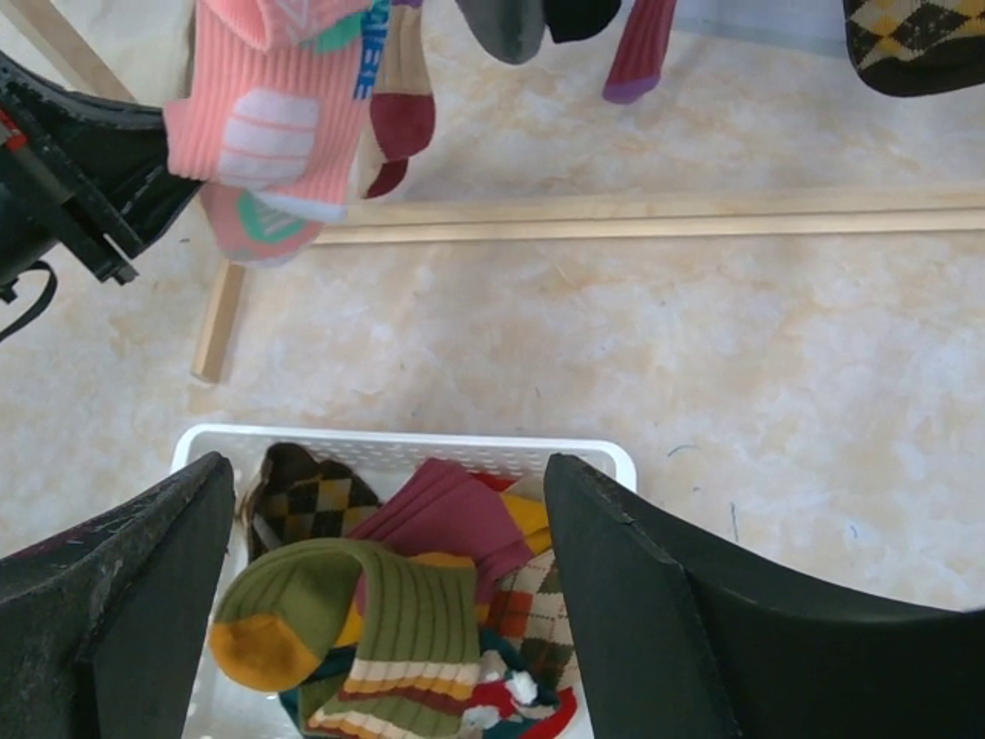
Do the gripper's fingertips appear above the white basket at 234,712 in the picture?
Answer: yes
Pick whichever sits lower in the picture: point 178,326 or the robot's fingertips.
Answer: the robot's fingertips
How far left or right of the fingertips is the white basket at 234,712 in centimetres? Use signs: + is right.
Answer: -11.8
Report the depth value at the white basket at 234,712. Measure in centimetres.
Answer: 46.1
